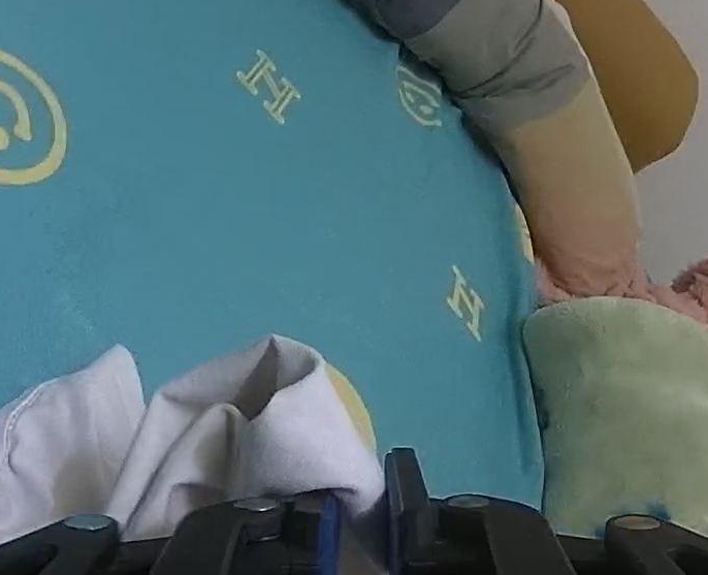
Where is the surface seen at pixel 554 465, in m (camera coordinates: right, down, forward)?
(0.134, 0.119, 0.495)

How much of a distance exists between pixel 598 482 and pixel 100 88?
0.38m

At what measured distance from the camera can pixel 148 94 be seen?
373 mm

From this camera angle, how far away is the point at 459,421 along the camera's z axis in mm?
458

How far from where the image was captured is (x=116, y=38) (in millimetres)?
372

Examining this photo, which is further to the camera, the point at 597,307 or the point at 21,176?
the point at 597,307

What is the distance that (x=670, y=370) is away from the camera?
0.49 meters

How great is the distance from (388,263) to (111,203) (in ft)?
0.66

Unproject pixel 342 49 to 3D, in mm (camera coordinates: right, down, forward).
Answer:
(-9, -181, 566)

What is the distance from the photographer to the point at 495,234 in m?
0.63

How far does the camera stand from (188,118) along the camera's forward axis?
1.276ft

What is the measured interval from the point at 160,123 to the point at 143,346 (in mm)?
129

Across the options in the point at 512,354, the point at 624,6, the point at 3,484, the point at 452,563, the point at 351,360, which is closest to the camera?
the point at 452,563

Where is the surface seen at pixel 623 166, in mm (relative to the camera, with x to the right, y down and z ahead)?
(282, -126, 765)

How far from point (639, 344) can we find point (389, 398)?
19.8cm

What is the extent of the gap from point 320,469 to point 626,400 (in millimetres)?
399

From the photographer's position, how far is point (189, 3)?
1.434 ft

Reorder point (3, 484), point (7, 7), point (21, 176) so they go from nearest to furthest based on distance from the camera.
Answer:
point (3, 484) < point (21, 176) < point (7, 7)

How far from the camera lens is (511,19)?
652 mm

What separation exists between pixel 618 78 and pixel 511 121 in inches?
15.20

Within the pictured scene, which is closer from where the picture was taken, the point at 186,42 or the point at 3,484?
the point at 3,484

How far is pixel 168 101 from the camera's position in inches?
15.06
